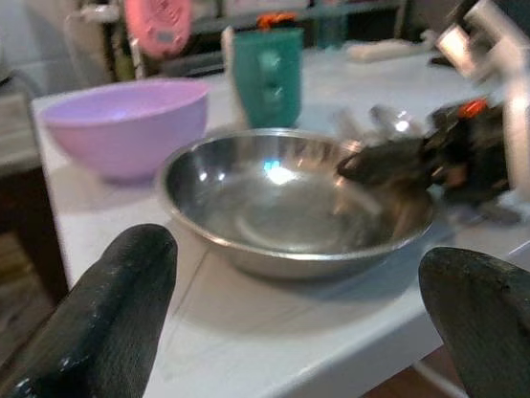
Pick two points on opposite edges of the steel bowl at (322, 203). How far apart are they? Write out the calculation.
True span ~ 14.6 cm
Edge pixels: (164, 203), (432, 203)
Apparent span = 432 - 164 = 268 px
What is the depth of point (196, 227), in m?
0.190
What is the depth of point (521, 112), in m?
0.194
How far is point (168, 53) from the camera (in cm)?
71.1
